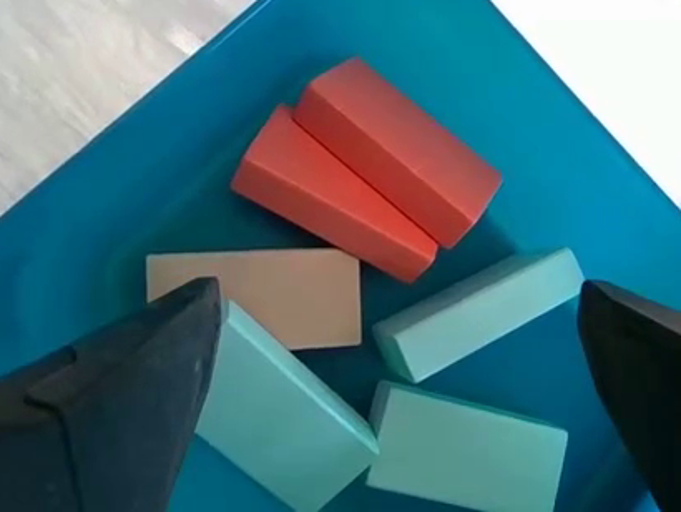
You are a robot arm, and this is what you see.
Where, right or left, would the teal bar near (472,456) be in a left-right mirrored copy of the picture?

Left

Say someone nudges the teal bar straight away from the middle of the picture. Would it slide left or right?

Right

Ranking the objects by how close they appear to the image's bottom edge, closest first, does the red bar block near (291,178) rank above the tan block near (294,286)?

No

